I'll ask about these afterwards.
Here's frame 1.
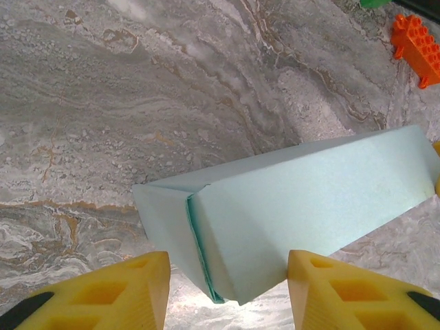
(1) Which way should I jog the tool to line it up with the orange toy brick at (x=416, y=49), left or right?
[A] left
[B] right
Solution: [B] right
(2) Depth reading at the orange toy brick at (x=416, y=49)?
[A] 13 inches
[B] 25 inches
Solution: [A] 13 inches
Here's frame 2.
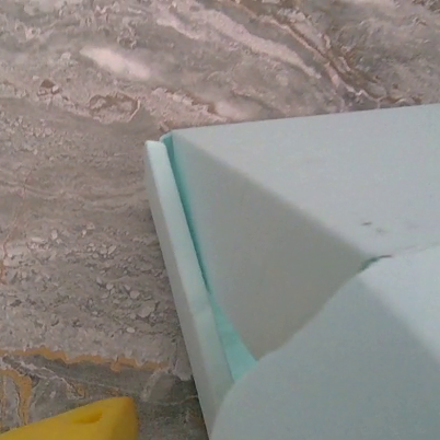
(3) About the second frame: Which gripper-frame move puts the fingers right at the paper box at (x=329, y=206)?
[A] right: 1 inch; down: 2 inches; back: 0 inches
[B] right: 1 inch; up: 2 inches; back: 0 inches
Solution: [B] right: 1 inch; up: 2 inches; back: 0 inches
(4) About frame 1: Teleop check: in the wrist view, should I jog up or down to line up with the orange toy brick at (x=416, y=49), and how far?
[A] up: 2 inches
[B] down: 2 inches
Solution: [A] up: 2 inches
